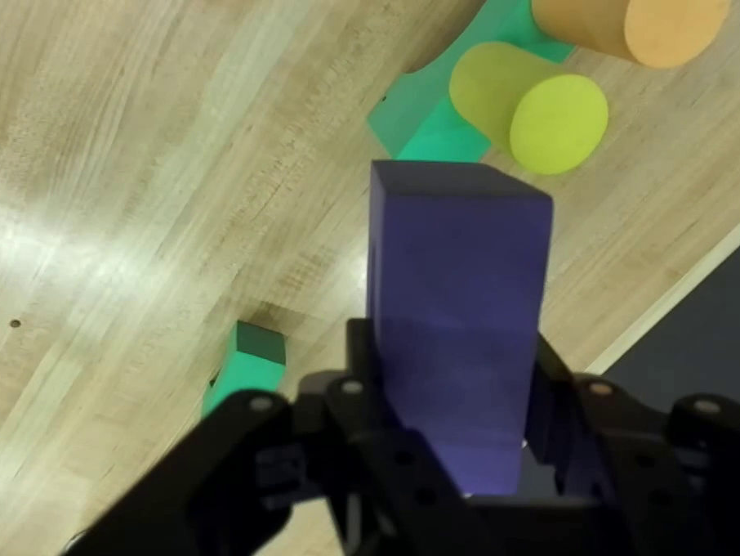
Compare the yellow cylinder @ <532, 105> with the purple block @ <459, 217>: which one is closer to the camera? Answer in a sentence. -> Depth-wise, of the yellow cylinder @ <532, 105> and the purple block @ <459, 217>, the nearer is the purple block.
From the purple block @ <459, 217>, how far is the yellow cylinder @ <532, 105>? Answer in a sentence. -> The estimated distance from the yellow cylinder @ <532, 105> to the purple block @ <459, 217> is 10.9 centimeters.
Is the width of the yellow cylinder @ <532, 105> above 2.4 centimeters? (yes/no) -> yes
